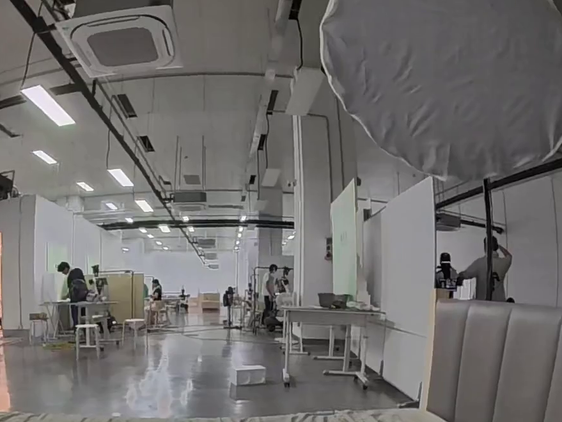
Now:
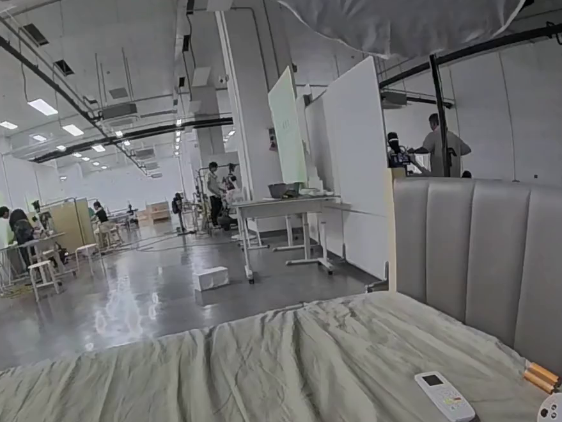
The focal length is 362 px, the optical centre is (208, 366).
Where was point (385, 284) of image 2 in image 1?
[416, 403]
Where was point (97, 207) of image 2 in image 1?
[155, 284]
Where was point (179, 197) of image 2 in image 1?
[232, 291]
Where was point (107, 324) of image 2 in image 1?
[137, 399]
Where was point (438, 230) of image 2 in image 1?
[473, 352]
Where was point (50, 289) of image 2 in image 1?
[91, 352]
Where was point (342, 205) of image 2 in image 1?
[385, 322]
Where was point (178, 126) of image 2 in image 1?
[241, 222]
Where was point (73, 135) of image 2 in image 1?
[143, 210]
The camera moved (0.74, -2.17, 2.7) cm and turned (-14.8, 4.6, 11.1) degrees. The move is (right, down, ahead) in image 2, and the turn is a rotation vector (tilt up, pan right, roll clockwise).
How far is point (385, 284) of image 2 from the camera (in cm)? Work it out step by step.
Same point in image 1: (416, 403)
Lens distortion: too large to triangulate
Depth ≈ 253.3 cm
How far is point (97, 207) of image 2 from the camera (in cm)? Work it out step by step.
Same point in image 1: (155, 284)
Lens distortion: too large to triangulate
Depth ≈ 633.8 cm
